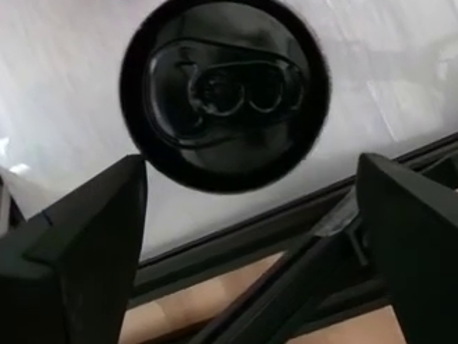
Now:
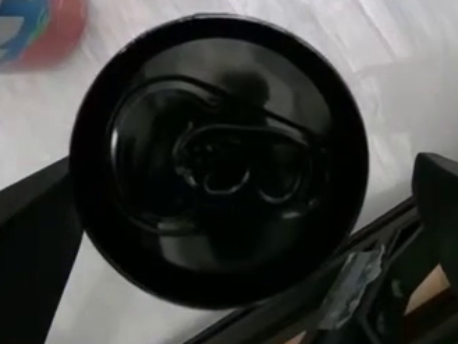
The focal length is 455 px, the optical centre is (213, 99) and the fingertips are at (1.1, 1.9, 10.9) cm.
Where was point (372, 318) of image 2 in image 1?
[359, 235]
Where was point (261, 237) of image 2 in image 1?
[257, 142]
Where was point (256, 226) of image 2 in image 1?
[253, 133]
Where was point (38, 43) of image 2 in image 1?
out of view
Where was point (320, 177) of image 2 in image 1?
[298, 90]
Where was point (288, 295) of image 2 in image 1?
[304, 209]
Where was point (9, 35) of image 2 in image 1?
out of view
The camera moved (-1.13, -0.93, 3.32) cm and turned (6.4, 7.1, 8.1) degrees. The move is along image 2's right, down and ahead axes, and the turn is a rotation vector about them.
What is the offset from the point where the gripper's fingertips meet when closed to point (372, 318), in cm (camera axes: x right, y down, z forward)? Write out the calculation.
Match in image 1: (359, 235)
Lens distortion: small
Without the rotation = (359, 235) rotated by (-6.4, -7.1, -8.1) degrees = (324, 268)
Parallax in y = 268 − 318 = -50 px
Pixels from centre = 268 − 99 = 169 px
Depth = (focal length × move down − pixels from centre × move ahead) ÷ parallax = (455 × (-0.93) − 169 × 3.32) ÷ (-50) = (-423.15 − 561.08) ÷ (-50) = -984.23 ÷ (-50) = 19.7 cm
Right of the camera = (x − centre x) × depth ÷ focal length = (372 − 213) × 19.7 ÷ 455 = 6.9 cm
Down from the camera = (y − centre y) × depth ÷ focal length = (318 − 99) × 19.7 ÷ 455 = 9.5 cm
Offset = (right, down, depth) − fingertips = (6.9, 9.5, 19.7) − (1.1, 1.9, 10.9) = (5.8, 7.6, 8.8) cm
Would closing now pinch that exact spot? no
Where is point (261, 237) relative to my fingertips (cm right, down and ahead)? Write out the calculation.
Match in image 1: (257, 142)
Lens distortion: small
Without the rotation = (257, 142) rotated by (-6.4, -7.1, -8.1) degrees = (210, 191)
Parallax in x = 210 − 261 = -51 px
Pixels from centre = 210 − 213 = -3 px
Depth = (focal length × move right − pixels from centre × move ahead) ÷ parallax = (455 × (-1.13) − (-3) × 3.32) ÷ (-51) = (-514.15 − (-9.96)) ÷ (-51) = -504.19 ÷ (-51) = 9.9 cm
Right of the camera = (x − centre x) × depth ÷ focal length = (261 − 213) × 9.9 ÷ 455 = 1.0 cm
Down from the camera = (y − centre y) × depth ÷ focal length = (237 − 99) × 9.9 ÷ 455 = 3.0 cm
Offset = (right, down, depth) − fingertips = (1.0, 3.0, 9.9) − (1.1, 1.9, 10.9) = (-0.1, 1.1, -1.0) cm
Would closing now pinch that exact spot? yes
